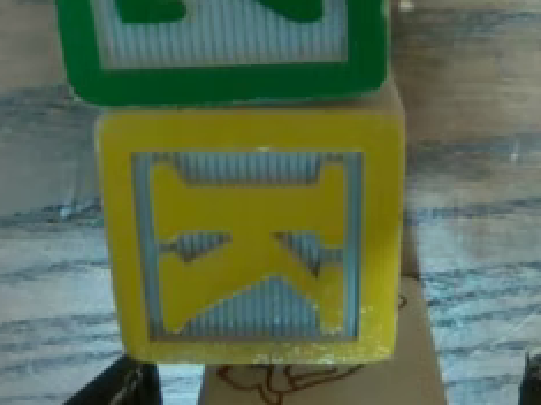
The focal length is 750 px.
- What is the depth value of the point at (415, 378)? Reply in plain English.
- Roughly 90 mm from the viewpoint.
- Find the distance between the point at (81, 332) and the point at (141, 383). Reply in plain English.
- About 34 mm apart.
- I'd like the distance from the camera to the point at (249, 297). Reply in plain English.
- I'd say 81 mm.
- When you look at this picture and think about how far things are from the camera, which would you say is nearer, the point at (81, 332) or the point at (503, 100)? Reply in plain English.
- The point at (503, 100) is closer.
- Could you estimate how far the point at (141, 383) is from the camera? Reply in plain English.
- About 91 mm from the camera.
